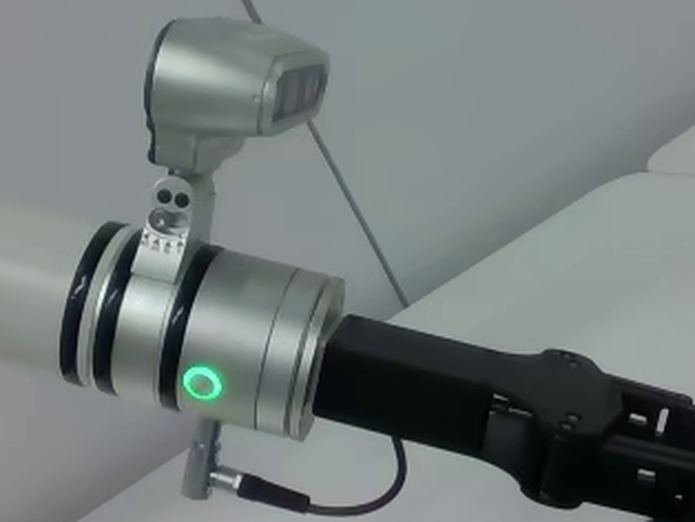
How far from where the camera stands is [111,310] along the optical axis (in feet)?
1.47

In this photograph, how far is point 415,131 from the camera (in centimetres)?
88.3

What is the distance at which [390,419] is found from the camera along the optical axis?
45.3 centimetres

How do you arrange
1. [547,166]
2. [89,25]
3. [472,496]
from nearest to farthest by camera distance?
[472,496] → [89,25] → [547,166]

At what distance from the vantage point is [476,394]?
1.462ft

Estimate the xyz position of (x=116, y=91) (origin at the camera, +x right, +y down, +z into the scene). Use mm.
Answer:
(-141, -103, 816)

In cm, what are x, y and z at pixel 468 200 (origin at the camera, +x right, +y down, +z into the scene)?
(8.2, -4.1, 90.3)

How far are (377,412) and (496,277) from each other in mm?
395

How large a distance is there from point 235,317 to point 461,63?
18.82 inches

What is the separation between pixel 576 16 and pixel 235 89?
20.83 inches

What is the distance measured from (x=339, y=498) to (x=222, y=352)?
244mm

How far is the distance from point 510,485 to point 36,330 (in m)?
0.24

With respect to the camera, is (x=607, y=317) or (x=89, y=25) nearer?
(x=607, y=317)

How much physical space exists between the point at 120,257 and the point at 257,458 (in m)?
0.34

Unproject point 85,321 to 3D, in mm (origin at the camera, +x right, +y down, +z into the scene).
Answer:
(-87, 20, 446)

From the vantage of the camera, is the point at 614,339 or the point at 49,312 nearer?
the point at 49,312

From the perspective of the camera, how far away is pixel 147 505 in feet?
2.58

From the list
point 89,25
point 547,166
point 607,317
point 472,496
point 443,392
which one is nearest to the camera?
point 443,392

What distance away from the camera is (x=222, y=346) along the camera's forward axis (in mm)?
444

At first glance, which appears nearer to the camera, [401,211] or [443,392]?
[443,392]

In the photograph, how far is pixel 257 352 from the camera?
443mm

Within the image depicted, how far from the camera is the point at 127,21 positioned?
2.658 feet

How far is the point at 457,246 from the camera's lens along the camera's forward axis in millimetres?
906
